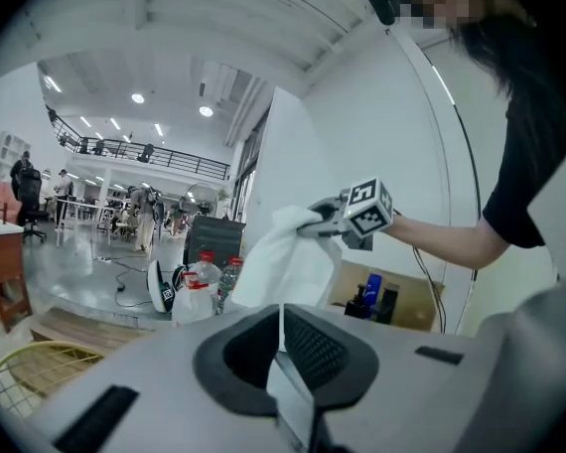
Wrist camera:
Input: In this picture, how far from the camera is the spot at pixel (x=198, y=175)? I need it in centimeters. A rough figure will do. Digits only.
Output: 550
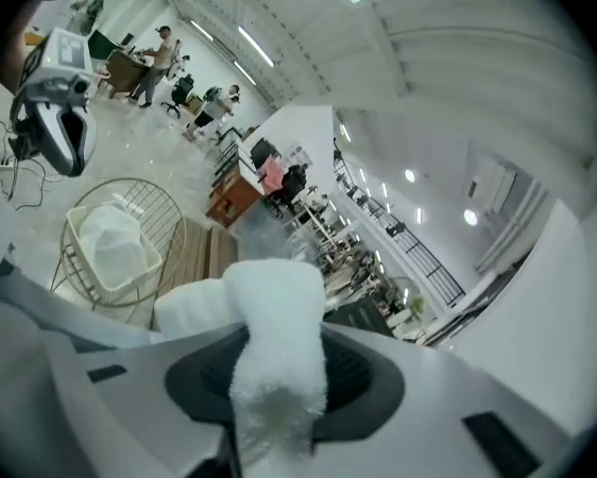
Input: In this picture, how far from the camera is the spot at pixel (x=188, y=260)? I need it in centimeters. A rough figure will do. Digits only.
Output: 116
